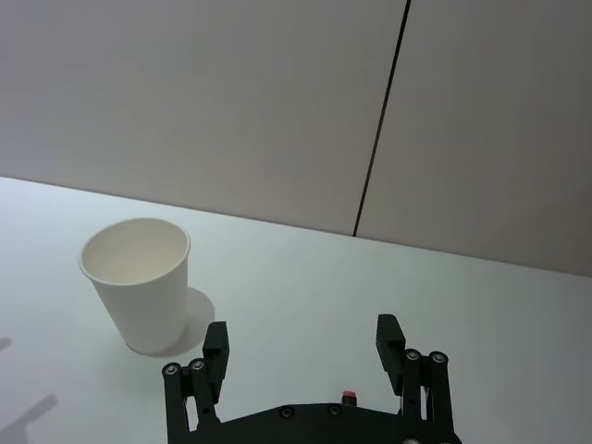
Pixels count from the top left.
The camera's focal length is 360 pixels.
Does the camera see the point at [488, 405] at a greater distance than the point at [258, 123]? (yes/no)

no

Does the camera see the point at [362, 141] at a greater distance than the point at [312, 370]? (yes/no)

yes

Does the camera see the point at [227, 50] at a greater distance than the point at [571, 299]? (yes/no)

no

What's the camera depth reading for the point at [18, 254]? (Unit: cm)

49.3 centimetres

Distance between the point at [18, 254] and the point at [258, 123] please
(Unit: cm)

37.6 centimetres

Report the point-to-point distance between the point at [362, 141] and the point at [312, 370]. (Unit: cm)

30.4 centimetres

